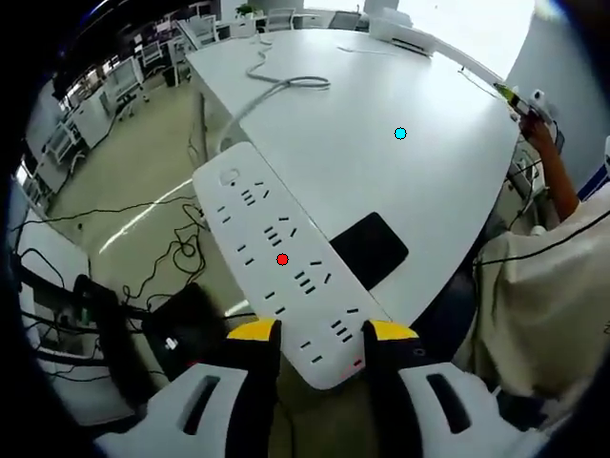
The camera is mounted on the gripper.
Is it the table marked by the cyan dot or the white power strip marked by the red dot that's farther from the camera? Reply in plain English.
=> The table.
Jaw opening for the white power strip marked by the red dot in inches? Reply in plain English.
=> The white power strip marked by the red dot: about 3 inches.
